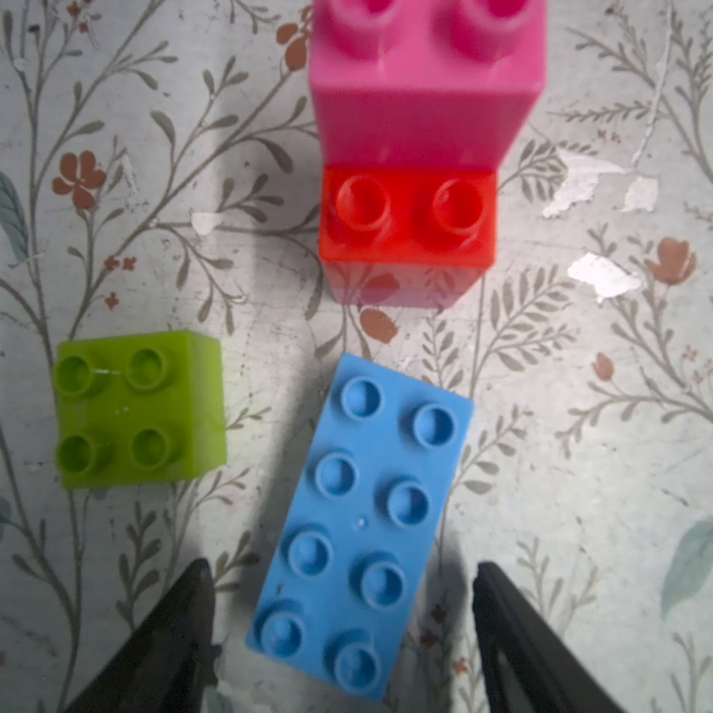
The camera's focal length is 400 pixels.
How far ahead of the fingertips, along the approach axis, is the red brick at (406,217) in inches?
0.4
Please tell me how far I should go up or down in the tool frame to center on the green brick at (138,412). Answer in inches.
1.5 up
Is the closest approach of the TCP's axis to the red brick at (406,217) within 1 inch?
no
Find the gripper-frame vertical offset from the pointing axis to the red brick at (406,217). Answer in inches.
3.0 up
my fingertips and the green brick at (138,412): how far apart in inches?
2.5
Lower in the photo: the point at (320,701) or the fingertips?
the point at (320,701)
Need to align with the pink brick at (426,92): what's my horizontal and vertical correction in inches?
0.4 to the right, 3.7 up
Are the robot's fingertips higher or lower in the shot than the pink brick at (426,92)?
lower
